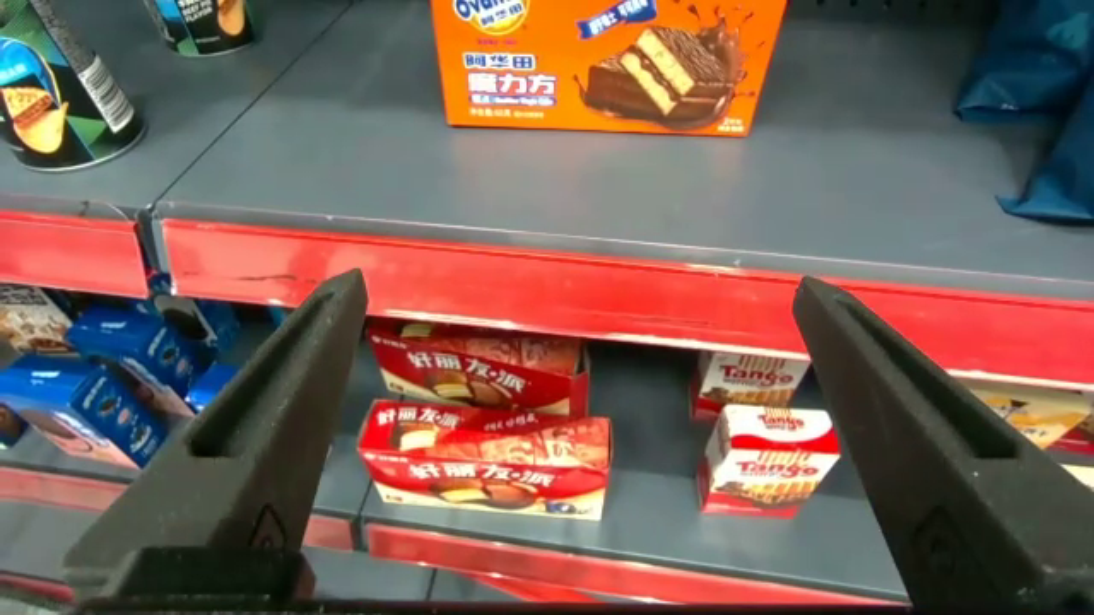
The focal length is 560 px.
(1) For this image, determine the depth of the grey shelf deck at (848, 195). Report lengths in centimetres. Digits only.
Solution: 27.7
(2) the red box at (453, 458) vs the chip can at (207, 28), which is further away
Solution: red box
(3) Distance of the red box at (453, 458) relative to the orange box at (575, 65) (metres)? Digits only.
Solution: 0.368
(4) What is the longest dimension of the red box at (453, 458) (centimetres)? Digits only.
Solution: 23.5
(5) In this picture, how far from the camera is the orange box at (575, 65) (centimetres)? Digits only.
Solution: 29.7
